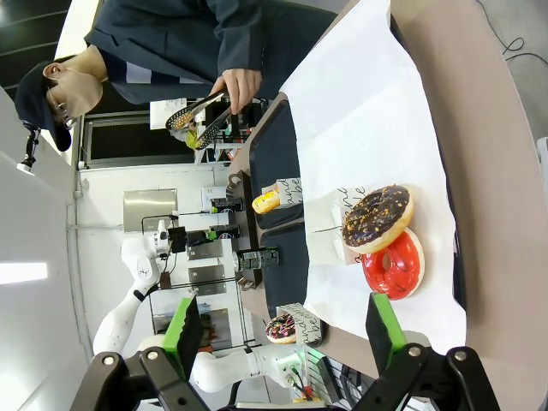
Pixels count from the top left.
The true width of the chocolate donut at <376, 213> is 9.2 cm.
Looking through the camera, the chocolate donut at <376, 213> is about 32.1 cm away.
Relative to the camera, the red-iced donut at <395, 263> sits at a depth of 32.6 cm.
